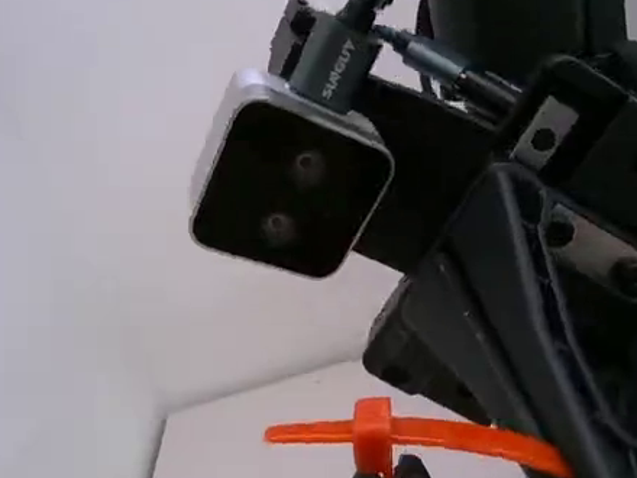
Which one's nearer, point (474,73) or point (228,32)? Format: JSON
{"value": "point (474,73)"}
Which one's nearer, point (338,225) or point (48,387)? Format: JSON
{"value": "point (338,225)"}
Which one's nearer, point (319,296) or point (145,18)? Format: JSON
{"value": "point (145,18)"}
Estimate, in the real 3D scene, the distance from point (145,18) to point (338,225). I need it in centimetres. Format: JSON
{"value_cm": 72.7}
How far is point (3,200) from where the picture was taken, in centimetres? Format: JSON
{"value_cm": 73.1}
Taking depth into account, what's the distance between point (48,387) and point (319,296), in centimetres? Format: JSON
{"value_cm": 40.9}
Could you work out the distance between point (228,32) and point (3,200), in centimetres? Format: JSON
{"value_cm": 35.0}
